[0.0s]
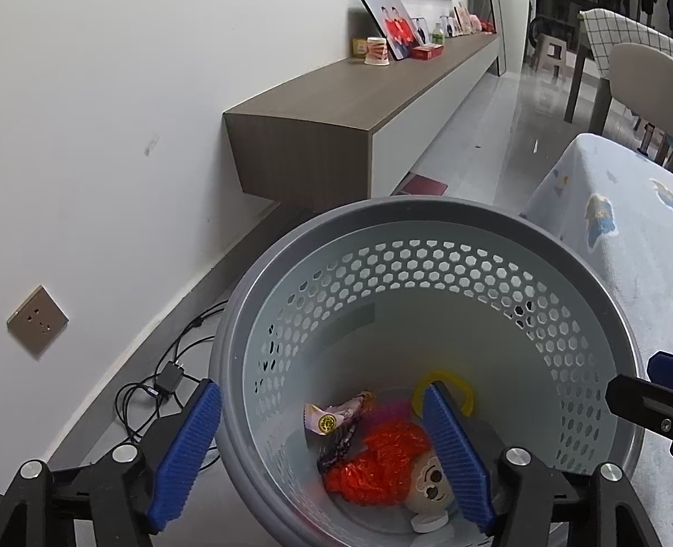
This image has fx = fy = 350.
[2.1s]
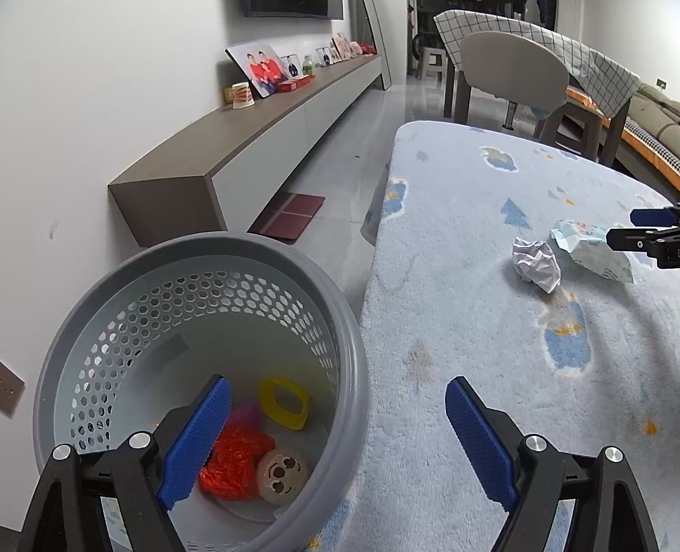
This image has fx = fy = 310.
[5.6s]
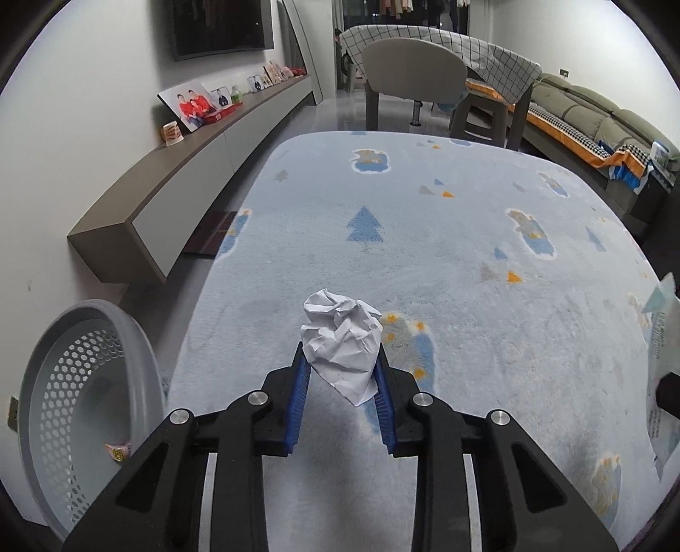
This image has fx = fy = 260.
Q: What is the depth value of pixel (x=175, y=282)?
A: About 78.4 centimeters
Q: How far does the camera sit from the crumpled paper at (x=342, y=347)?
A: About 10.4 centimeters
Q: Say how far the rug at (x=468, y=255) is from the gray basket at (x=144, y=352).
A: About 28.2 centimeters
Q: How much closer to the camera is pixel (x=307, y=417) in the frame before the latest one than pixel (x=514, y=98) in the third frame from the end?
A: 164.1 centimeters
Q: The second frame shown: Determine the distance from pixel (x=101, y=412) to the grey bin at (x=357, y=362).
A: About 25.2 centimeters
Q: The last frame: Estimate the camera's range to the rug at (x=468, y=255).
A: About 21.9 centimeters
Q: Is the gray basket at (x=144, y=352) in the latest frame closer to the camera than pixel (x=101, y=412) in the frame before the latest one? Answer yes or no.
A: Yes
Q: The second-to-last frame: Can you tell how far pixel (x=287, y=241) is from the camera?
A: About 95.2 centimeters
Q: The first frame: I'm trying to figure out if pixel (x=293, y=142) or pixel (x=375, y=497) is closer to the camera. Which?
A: Pixel (x=375, y=497)
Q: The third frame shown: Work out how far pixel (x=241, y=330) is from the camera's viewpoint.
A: About 17.7 centimeters
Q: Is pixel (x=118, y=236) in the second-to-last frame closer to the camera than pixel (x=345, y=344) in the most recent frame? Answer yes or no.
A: No
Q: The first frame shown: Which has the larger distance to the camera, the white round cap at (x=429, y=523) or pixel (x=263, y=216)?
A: Pixel (x=263, y=216)
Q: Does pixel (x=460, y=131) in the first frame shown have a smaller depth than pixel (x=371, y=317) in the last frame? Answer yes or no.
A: No
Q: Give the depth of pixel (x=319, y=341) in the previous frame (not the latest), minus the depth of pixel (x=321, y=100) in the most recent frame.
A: -233.5 centimeters
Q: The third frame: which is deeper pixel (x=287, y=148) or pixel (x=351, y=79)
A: Pixel (x=351, y=79)
